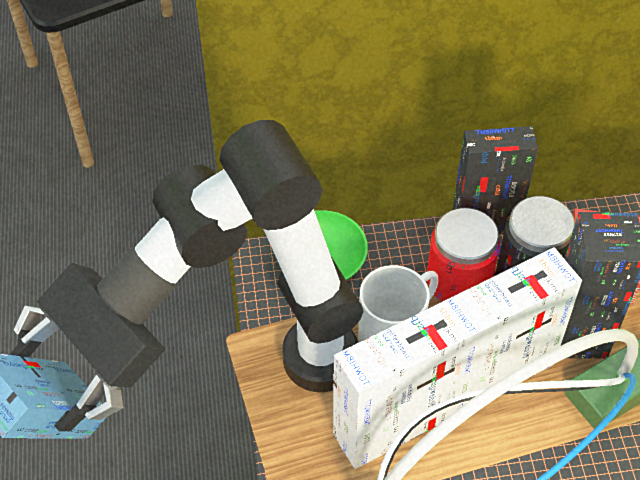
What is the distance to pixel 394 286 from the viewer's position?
4.675 feet

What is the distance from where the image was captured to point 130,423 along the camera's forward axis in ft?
7.367

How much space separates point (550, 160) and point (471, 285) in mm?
677

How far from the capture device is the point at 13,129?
2715 mm

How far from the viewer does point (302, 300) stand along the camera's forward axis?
1.262m

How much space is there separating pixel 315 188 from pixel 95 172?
1.653 m

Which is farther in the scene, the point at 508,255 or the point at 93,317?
the point at 508,255

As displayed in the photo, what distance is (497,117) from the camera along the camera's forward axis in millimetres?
1917

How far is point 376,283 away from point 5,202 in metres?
1.427

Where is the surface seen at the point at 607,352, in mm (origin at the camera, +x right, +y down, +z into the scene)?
(367, 143, 1416)

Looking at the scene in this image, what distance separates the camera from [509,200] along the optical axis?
1488 millimetres

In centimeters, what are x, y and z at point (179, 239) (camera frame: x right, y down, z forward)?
(-14.3, -0.1, 112.7)

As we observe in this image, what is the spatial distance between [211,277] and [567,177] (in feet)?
2.692

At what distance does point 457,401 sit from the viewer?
1140 millimetres

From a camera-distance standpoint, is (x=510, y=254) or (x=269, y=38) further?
(x=269, y=38)

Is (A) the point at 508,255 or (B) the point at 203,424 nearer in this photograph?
(A) the point at 508,255

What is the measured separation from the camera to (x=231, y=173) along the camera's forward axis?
1.081m

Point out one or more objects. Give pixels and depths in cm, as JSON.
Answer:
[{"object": "box", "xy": [602, 275], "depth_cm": 127.6}]
